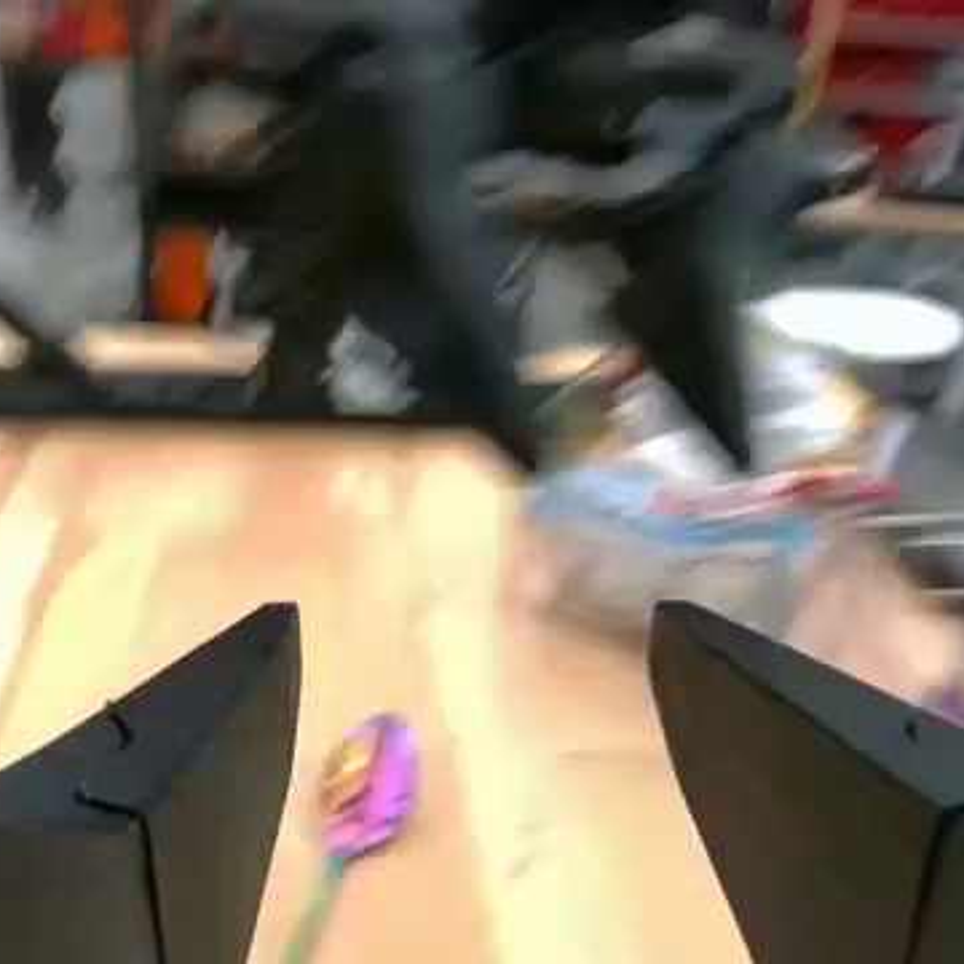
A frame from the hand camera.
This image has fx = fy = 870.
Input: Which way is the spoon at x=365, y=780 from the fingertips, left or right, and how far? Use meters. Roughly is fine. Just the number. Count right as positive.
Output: -0.02
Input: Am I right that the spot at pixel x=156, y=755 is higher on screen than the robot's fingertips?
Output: no
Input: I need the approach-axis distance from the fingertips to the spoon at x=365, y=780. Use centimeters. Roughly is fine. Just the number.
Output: 19
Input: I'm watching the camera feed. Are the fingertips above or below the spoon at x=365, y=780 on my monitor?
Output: above
